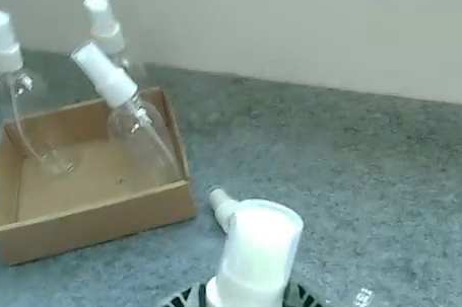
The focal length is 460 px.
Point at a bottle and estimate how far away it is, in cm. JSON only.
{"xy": [21, 90], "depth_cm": 37.4}
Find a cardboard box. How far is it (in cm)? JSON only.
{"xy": [91, 215], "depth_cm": 34.0}
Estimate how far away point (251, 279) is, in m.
0.11
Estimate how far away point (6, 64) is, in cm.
35.4
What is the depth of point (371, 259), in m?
0.33
